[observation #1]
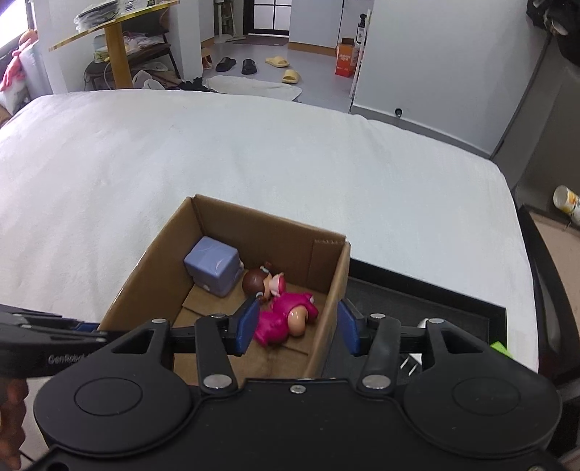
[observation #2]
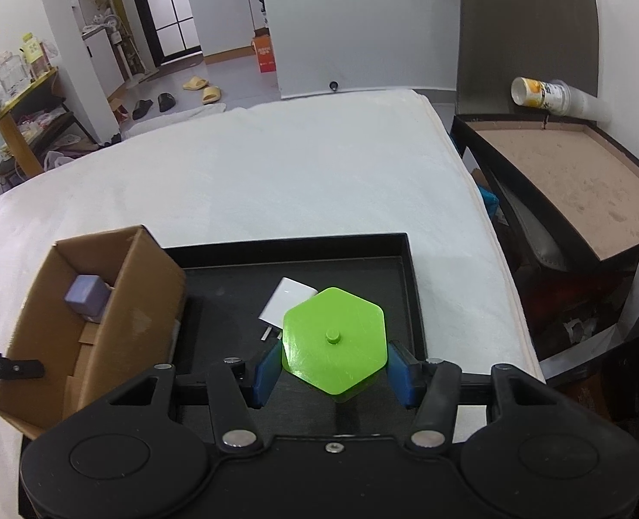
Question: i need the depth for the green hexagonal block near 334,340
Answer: Approximately 131mm.

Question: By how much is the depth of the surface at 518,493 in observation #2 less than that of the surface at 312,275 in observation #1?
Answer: 221mm.

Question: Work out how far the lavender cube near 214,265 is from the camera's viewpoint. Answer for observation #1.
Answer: Approximately 242mm.

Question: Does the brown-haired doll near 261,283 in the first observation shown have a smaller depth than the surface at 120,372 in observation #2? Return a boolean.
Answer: False

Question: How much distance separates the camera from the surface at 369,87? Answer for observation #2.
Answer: Approximately 1395mm.

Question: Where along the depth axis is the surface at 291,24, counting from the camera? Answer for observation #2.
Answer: Approximately 1151mm.

